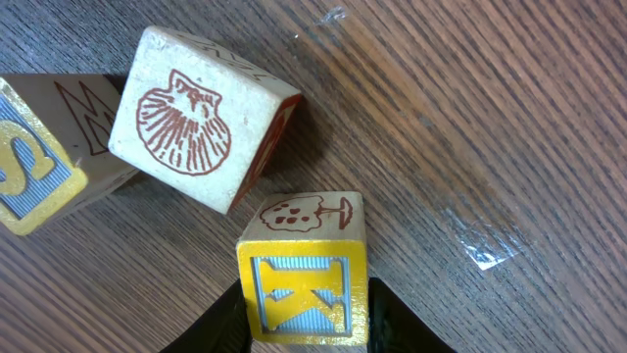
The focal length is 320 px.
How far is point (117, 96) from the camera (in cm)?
9.4
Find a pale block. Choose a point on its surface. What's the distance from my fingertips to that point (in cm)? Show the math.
Where the fingertips would meet: pixel (309, 292), depth ~ 9.5 cm
Pale block: pixel (301, 245), depth ~ 7.1 cm
Ahead = object depth - fingertip depth = 7.1 - 9.5 = -2.4 cm
Right of the fingertips ~ -0.2 cm
Down from the fingertips ~ -1.9 cm
Distance = sqrt(ahead**2 + right**2 + down**2) = sqrt((-2.4)**2 + (-0.2)**2 + (-1.9)**2) = 3.1 cm
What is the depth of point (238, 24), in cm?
8.7
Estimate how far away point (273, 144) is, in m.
0.088
